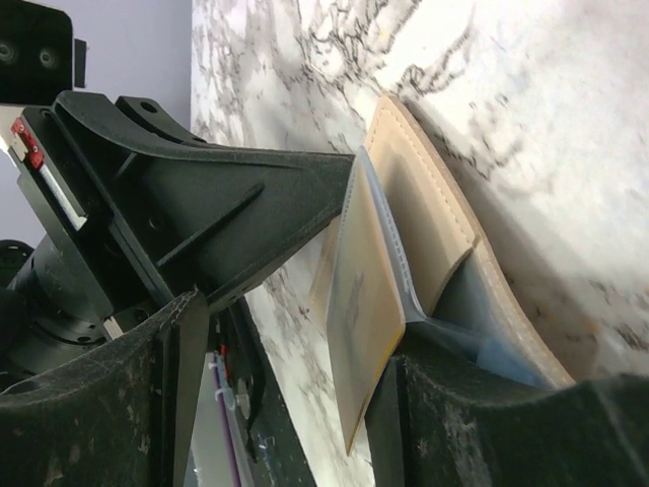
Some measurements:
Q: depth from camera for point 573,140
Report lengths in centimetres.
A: 8.6 cm
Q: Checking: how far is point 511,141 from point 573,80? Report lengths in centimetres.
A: 1.7 cm
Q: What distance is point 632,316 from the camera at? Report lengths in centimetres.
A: 7.9 cm
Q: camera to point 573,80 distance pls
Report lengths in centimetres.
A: 8.5 cm
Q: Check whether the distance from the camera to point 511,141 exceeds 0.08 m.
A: Yes
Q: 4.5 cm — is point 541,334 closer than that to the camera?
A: No
